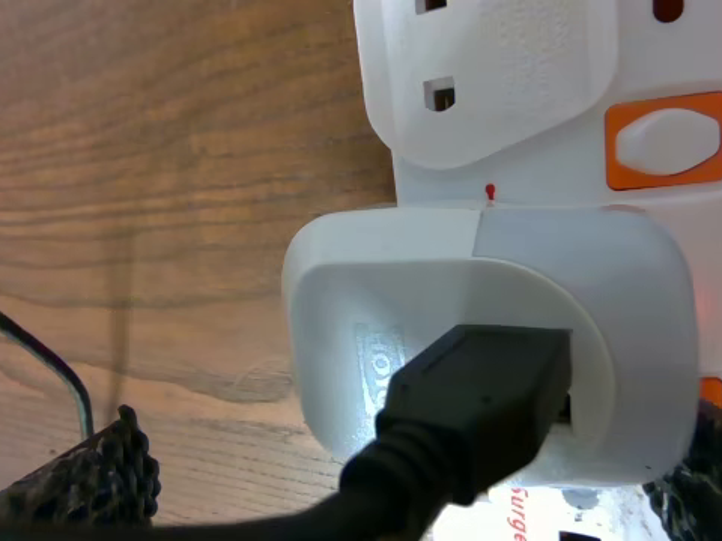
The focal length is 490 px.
need distance the spot at (72,340) to the spot at (575,93)
(a) 79.3 centimetres
(b) 41.4 centimetres
(c) 21.6 centimetres
(d) 11.3 centimetres
(c) 21.6 centimetres
What's the camera depth reading for the spot at (146,241)?
(a) 33.8 centimetres
(b) 18.0 centimetres
(c) 63.4 centimetres
(b) 18.0 centimetres
Give me the depth of the spot at (157,358).
(a) 19.2 centimetres
(b) 30.8 centimetres
(a) 19.2 centimetres
What depth would a depth sensor at the camera report for the spot at (72,340)?
(a) 21.3 centimetres
(b) 39.3 centimetres
(a) 21.3 centimetres
